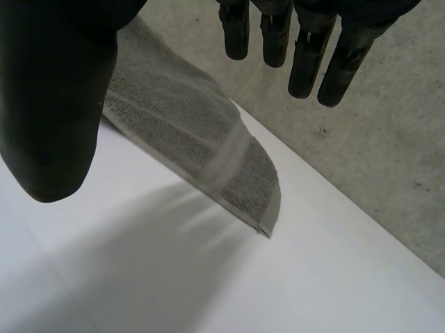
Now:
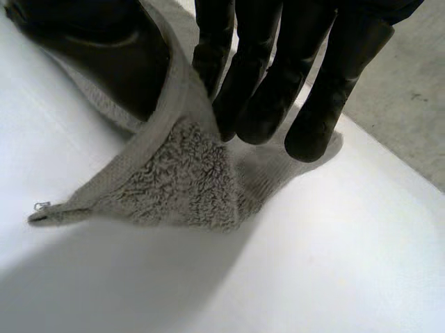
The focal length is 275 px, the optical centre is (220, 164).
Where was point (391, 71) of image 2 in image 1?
[392, 160]
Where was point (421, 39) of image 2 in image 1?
[419, 133]
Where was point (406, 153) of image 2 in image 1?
[411, 241]
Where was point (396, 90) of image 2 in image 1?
[398, 178]
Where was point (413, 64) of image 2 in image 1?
[413, 155]
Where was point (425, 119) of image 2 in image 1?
[429, 209]
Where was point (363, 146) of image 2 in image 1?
[368, 233]
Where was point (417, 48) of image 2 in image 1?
[416, 140]
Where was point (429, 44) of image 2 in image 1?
[427, 138]
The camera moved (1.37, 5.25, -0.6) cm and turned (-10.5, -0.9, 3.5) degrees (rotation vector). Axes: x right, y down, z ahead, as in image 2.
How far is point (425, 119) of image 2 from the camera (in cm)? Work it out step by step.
Same point in image 1: (429, 209)
Lens distortion: small
With the camera's turn undone = (429, 209) rotated by (10.5, 0.9, -3.5) degrees = (435, 146)
Disparity in y = 146 − 119 = 27 px
Pixels from centre = 146 − 164 = -18 px
Depth = (focal length × move down − pixels from centre × move ahead) / disparity = (275 × 5.25 − (-18) × (-0.6)) / 27 = (1443.75 − 10.8) / 27 = 1432.95 / 27 = 53.1 cm
